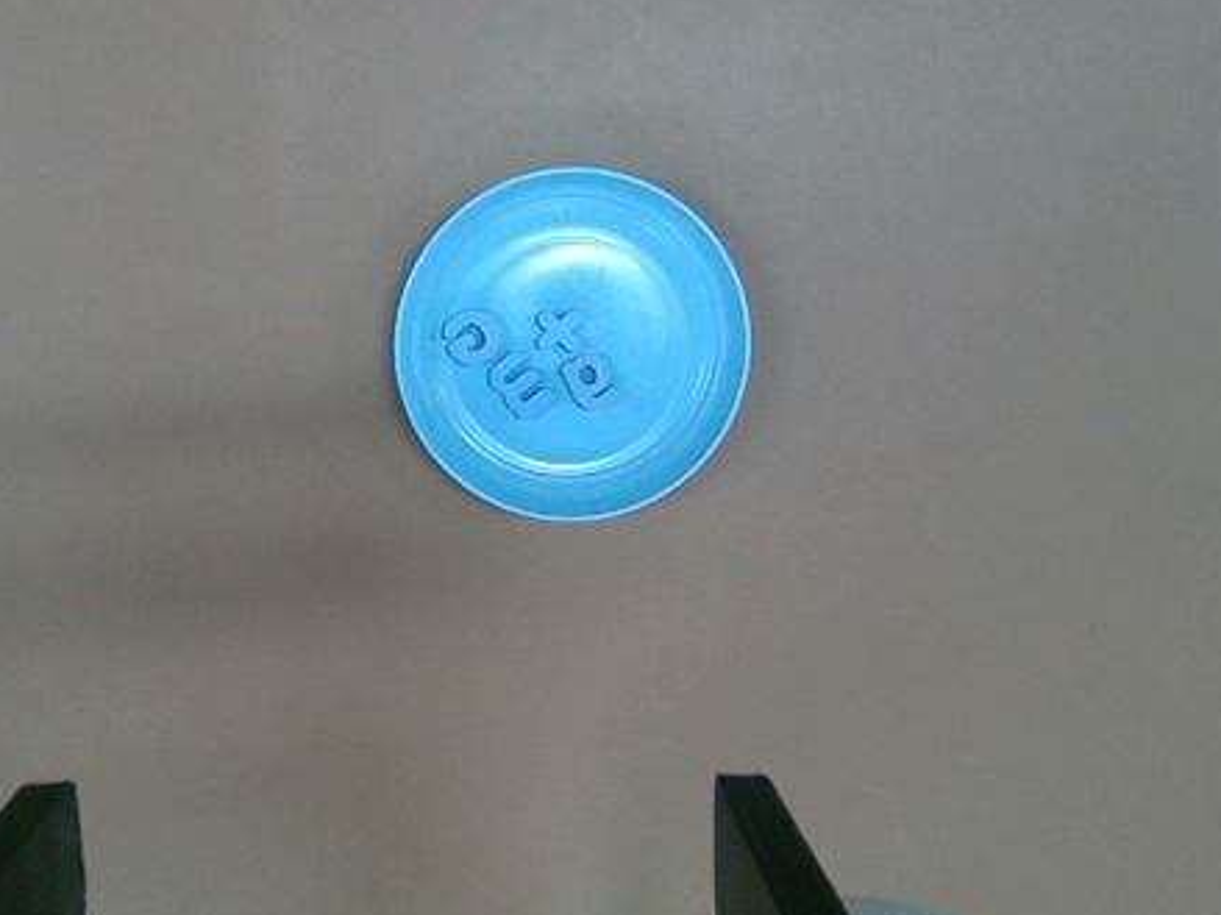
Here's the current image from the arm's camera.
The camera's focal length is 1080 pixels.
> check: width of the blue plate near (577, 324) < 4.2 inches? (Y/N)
N
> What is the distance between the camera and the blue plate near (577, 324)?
61.1 centimeters
